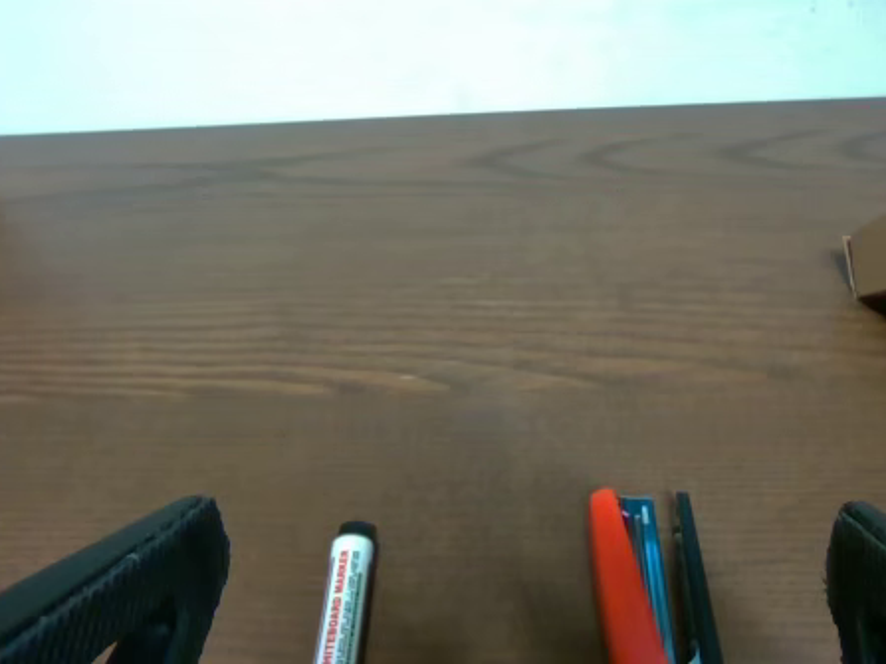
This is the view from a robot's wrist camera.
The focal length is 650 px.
move to the whiteboard marker in tool frame (cm) = 6.2 left / 12.4 down / 9.3 forward
